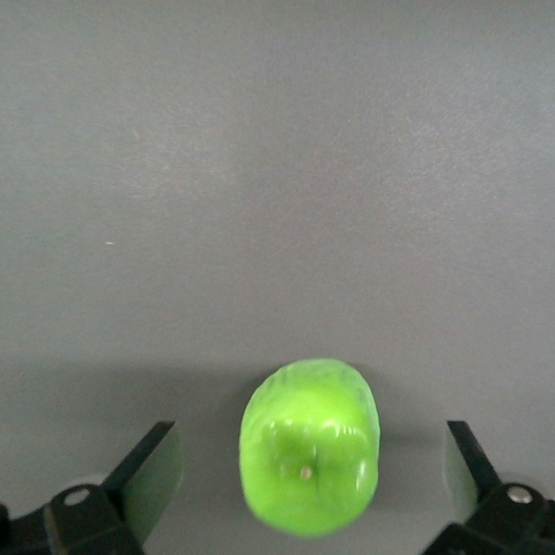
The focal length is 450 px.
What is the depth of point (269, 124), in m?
0.251
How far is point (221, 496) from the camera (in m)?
0.254
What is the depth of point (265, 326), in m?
0.252
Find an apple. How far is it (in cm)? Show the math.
Position in the image: (310, 433)
Endpoints: (239, 448), (378, 448)
Span in pixels = 378 - 239 = 139 px
Actual span ≈ 5.7 cm
Depth = focal length × actual span / span in pixels = 450 × 5.7 / 139 = 18.5 cm
